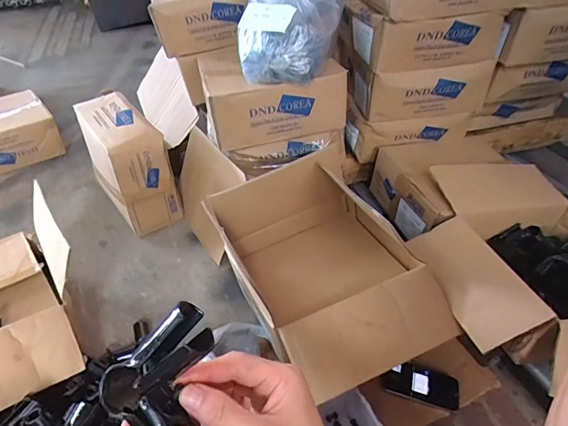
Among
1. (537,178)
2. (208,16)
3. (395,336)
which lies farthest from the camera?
(208,16)

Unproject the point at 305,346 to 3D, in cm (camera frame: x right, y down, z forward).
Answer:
(3.6, 22.6, 67.7)

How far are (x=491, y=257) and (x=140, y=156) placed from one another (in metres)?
0.820

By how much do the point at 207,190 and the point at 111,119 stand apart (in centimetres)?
31.1

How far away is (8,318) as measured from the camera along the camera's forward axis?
33.24 inches

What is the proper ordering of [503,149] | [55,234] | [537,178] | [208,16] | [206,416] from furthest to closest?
[503,149] → [208,16] → [537,178] → [55,234] → [206,416]

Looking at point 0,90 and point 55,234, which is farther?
point 0,90

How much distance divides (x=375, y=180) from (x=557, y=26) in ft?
1.774

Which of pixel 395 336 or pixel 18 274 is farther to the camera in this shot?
pixel 18 274

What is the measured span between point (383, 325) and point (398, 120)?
544mm

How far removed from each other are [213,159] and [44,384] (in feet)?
2.004

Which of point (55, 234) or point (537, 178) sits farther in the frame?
point (537, 178)

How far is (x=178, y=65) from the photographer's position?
46.90 inches

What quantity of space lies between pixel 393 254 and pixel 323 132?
0.351 metres

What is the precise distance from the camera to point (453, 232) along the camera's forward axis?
0.826 m

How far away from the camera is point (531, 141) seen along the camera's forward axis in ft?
4.044

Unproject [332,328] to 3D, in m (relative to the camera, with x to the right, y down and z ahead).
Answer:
(0.084, 0.199, 0.692)

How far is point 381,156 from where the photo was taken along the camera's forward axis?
3.426ft

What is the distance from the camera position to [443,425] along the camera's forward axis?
2.420 feet

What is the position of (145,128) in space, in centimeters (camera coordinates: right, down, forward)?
(-34.9, -21.3, 100.9)

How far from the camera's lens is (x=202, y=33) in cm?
110.0

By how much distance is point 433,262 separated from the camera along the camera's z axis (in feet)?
2.476

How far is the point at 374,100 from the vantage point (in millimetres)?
1032
